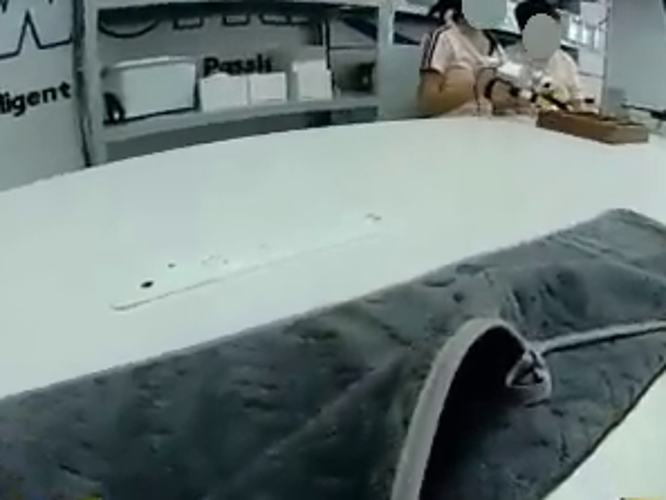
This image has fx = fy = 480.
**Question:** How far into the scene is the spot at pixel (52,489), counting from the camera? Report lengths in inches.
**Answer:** 5.9

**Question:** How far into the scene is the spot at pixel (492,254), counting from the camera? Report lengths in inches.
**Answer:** 14.7

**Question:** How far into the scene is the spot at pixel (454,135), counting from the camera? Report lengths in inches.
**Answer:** 40.0

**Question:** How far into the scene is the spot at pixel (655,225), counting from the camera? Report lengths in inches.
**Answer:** 17.7

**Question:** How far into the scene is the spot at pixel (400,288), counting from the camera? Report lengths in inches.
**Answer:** 12.5

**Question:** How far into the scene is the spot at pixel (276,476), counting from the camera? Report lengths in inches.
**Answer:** 6.1

